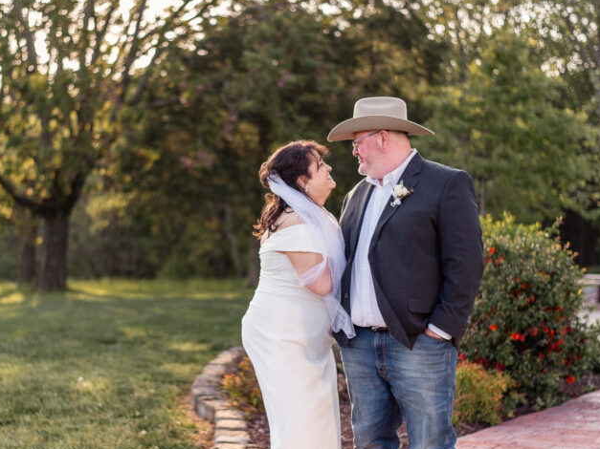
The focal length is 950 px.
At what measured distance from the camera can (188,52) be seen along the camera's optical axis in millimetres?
23740

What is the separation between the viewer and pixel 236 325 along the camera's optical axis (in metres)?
15.1

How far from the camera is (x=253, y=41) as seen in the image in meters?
22.9

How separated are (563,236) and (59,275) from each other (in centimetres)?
2575

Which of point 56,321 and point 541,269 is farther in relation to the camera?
point 56,321

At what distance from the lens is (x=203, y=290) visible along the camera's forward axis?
28.3m

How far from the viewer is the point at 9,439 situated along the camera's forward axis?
6974mm

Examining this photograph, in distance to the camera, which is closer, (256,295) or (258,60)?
(256,295)

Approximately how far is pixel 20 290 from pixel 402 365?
2106cm

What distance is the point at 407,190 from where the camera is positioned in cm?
428

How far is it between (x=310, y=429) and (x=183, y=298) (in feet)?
61.5

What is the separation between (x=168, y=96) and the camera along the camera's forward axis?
2466cm

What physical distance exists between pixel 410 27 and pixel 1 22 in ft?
41.9

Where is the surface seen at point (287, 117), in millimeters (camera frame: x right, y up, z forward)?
(-316, 2656, 23735)

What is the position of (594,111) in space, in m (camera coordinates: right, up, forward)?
(10.16, 3.90, 33.52)

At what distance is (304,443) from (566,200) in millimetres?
24528

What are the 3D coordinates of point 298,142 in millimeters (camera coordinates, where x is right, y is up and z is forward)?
(-10, 398, 4633)

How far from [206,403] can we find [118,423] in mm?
932

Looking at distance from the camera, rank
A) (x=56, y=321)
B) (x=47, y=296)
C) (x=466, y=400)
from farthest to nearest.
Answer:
(x=47, y=296), (x=56, y=321), (x=466, y=400)

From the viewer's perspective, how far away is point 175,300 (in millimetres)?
21760

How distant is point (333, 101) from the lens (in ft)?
80.6

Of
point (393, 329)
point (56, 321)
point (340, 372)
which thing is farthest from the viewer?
point (56, 321)

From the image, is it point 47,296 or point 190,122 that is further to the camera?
point 190,122
